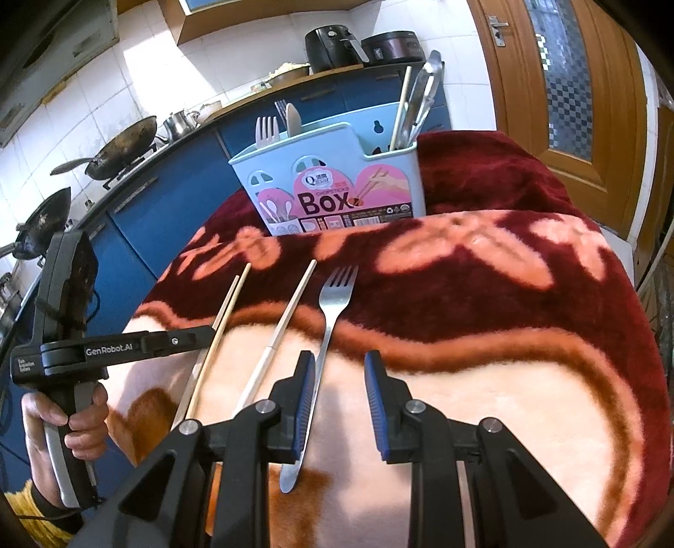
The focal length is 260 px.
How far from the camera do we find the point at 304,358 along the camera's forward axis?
0.371 ft

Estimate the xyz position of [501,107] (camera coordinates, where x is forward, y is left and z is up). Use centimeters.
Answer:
(86.6, -84.0, 94.9)

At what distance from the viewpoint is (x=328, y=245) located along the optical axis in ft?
0.794

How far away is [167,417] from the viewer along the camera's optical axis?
0.159 meters

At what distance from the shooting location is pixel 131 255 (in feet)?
1.806

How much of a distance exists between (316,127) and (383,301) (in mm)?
205

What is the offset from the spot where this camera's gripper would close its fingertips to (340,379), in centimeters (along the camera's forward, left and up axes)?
(1.6, -0.1, -1.4)

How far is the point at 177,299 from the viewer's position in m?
0.276

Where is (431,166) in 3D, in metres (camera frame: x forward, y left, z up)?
(0.303, -0.127, 0.170)

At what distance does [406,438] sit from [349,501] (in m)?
0.063

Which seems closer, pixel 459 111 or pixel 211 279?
pixel 211 279

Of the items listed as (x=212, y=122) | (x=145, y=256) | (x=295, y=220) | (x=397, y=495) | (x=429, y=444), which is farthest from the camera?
(x=145, y=256)

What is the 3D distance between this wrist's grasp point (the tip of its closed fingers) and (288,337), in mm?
63

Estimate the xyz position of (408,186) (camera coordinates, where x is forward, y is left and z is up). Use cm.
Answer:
(21.7, -6.5, 9.7)

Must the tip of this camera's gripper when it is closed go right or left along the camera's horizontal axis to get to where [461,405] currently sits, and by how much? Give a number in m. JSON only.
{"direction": "right", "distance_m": 0.062}

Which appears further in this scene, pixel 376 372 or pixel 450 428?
pixel 376 372

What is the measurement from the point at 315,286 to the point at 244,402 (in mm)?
105

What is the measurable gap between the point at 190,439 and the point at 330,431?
8.2 centimetres

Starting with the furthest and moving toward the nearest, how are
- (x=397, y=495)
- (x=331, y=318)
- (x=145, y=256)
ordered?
(x=145, y=256)
(x=331, y=318)
(x=397, y=495)

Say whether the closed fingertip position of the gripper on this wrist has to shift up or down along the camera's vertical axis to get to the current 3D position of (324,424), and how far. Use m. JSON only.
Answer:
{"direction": "down", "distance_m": 0.036}

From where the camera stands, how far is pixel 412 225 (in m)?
0.224

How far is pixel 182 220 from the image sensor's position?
619 millimetres

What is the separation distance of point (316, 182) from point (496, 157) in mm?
254

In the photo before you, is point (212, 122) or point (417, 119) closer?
point (417, 119)

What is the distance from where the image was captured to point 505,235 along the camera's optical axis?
17.6 cm

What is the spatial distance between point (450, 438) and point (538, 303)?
0.122 m

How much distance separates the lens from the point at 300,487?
105 millimetres
